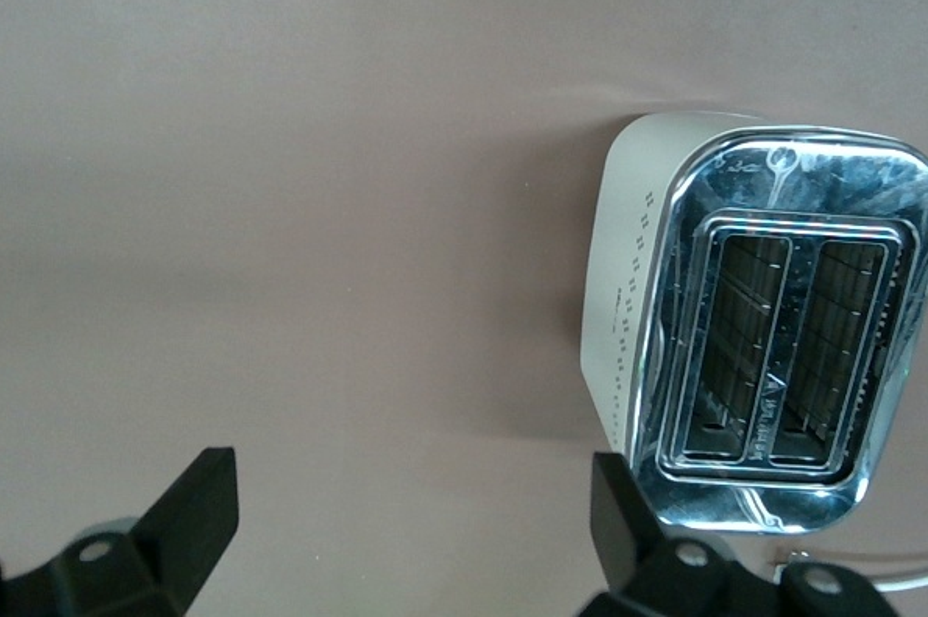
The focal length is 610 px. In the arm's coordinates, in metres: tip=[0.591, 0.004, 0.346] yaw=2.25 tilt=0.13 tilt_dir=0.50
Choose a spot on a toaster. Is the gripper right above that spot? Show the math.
Toaster: at (761, 265)
Going straight down, the gripper lands at: (451, 215)
Gap right in the picture ≈ 0.183 m
Gap up in the picture ≈ 0.000 m
Picture right, in the arm's axes = (cos(yaw), sin(yaw)) = (cos(2.25), sin(2.25)) = (-0.628, 0.778)
Picture up, in the arm's axes = (-sin(yaw), cos(yaw)) = (-0.778, -0.628)
Move = gap right * picture right + gap up * picture up = 0.183 * (-0.628, 0.778) + 0.000 * (-0.778, -0.628) = (-0.115, 0.142) m
Goal = tip + move = (0.591, 0.004) + (-0.115, 0.142) = (0.476, 0.146) m
Distance to move = sqrt((-0.115)^2 + 0.142^2) = 0.183 m
Lined up (within 0.02 m)? 0.183 >= 0.02, so no
